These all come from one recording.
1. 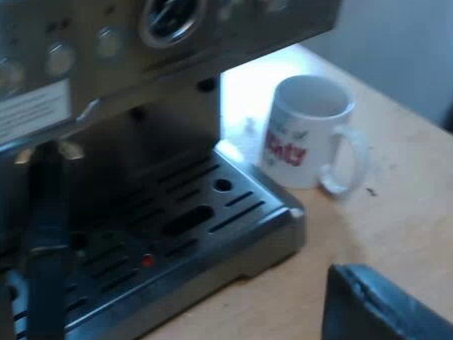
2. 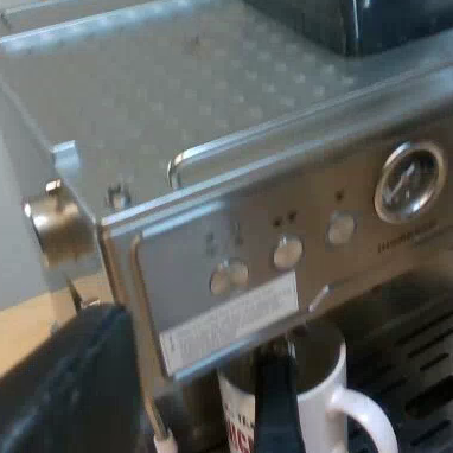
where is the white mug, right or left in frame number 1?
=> right
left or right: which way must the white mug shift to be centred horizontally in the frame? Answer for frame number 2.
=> left
